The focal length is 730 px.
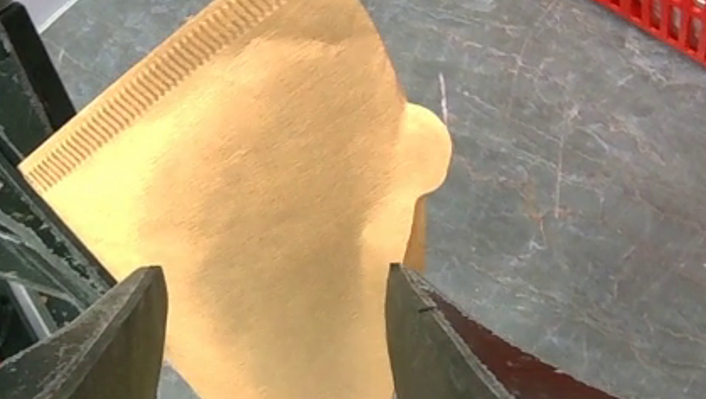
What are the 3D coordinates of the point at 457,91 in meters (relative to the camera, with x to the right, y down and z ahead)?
(0.077, -0.081, 0.552)

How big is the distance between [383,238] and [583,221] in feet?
1.127

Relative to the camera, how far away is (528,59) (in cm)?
54.7

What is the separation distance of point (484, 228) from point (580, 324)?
0.087 metres

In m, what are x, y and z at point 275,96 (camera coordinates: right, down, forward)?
(-0.017, -0.022, 0.155)

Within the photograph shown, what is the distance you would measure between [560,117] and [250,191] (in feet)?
1.321

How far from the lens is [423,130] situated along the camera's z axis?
0.172 m

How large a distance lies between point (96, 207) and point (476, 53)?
0.446 metres

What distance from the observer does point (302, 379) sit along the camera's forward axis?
188mm

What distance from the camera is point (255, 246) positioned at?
16.7cm

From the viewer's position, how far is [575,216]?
0.491 metres

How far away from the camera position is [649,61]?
52.3 cm

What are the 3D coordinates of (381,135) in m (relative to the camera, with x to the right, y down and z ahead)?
(0.006, -0.015, 0.167)

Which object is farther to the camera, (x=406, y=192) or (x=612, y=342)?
(x=612, y=342)

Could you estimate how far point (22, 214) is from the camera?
0.166m

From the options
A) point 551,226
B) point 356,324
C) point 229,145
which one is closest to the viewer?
point 229,145

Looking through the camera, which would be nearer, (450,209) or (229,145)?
(229,145)

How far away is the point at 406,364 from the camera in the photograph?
0.123 metres

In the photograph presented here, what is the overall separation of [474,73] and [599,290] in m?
0.185

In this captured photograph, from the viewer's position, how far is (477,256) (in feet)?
1.631

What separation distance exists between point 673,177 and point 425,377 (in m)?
0.429

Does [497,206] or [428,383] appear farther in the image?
[497,206]

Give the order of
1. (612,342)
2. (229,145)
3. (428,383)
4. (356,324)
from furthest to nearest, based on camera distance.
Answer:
(612,342)
(356,324)
(229,145)
(428,383)
